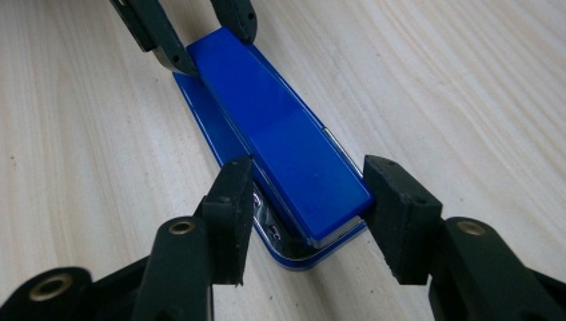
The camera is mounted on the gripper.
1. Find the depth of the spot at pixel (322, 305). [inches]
5.3 in
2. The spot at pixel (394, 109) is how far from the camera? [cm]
16.0 cm
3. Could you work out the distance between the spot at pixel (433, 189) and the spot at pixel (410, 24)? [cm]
10.1 cm
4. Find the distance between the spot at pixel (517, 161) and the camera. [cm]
14.8 cm
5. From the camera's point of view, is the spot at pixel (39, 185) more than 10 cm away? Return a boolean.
true
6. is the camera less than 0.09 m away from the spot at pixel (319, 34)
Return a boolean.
false
